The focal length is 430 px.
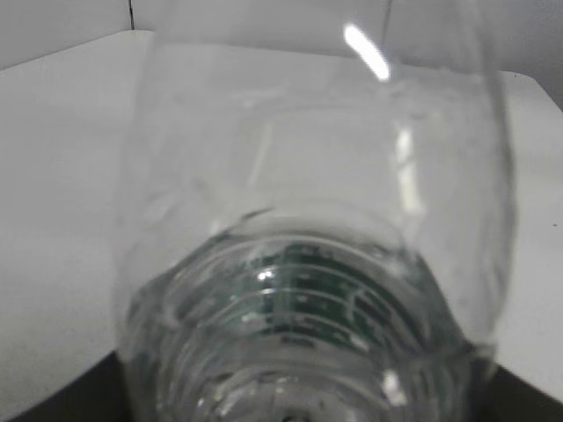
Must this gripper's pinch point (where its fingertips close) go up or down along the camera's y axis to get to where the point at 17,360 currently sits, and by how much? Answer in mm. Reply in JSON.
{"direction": "down", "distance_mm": 28}

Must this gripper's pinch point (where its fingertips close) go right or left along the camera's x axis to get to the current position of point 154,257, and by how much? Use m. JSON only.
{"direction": "left", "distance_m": 0.067}

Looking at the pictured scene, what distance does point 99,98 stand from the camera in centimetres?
40.9

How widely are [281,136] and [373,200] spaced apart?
10.9cm

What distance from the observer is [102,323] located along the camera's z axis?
18.4cm

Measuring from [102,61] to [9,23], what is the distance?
0.097m

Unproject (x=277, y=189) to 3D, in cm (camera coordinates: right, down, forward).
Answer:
(-0.3, -0.5, 29.1)

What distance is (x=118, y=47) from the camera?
1.885 feet

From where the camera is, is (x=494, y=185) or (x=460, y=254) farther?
(x=494, y=185)

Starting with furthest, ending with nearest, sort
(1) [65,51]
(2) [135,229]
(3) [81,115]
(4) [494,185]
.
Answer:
(1) [65,51] > (3) [81,115] > (4) [494,185] > (2) [135,229]

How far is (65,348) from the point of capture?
17.3 cm

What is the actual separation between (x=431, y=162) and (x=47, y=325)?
0.279m

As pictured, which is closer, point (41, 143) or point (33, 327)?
point (33, 327)

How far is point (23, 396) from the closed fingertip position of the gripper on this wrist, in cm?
10.7

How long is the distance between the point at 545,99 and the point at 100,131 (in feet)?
1.476

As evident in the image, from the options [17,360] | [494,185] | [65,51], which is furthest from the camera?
[65,51]

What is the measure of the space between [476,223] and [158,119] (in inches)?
10.21

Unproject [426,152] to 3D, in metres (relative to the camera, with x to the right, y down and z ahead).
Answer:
(0.118, -0.036, 0.355)

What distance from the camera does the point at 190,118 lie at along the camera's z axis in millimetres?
375

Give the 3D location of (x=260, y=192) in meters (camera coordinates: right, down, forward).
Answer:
(-0.014, -0.002, 0.285)

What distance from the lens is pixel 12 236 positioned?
0.230m

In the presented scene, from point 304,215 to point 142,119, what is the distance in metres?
0.183

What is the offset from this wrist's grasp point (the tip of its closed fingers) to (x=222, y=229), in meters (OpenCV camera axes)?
(-0.037, -0.017, 0.128)

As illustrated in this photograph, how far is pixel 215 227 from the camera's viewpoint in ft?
0.817

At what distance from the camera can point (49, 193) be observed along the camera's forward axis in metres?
0.267

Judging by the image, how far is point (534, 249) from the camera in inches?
9.58

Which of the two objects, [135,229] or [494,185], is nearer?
[135,229]
